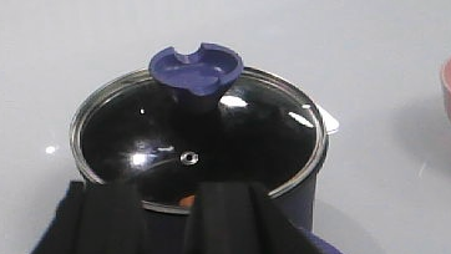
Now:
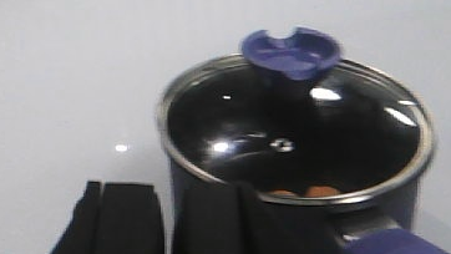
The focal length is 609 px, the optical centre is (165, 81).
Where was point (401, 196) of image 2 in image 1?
[301, 192]
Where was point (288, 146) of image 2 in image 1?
[195, 158]
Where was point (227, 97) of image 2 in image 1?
[141, 111]
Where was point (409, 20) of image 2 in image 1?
[315, 20]
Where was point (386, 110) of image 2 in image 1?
[286, 114]
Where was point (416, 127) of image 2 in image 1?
[313, 128]
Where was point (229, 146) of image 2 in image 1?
[141, 161]
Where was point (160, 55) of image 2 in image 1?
[80, 67]
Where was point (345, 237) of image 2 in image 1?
hidden
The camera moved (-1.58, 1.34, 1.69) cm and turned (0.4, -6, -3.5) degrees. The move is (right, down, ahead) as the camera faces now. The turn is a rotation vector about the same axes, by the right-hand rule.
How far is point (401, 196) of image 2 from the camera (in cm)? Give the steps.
In image 1: (301, 192)
Lens distortion: small
With the camera's turn undone = (301, 192) rotated by (-0.4, 6, 3.5) degrees = (363, 210)
Shift in x = 363 - 401 = -38 px
Pixels from centre = 363 - 165 = 198 px
Depth = (focal length · move right - pixels from centre · move ahead) / shift = (609 · (-1.58) - 198 · 1.69) / (-38) = (-962.22 - 334.62) / (-38) = -1296.84 / (-38) = 34.1 cm
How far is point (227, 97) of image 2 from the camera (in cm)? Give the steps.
In image 1: (141, 111)
Lens distortion: small
With the camera's turn undone = (141, 111) rotated by (-0.4, 6, 3.5) degrees = (203, 116)
Shift in x = 203 - 227 = -24 px
Pixels from centre = 203 - 165 = 38 px
Depth = (focal length · move right - pixels from centre · move ahead) / shift = (609 · (-1.58) - 38 · 1.69) / (-24) = (-962.22 - 64.22) / (-24) = -1026.44 / (-24) = 42.8 cm
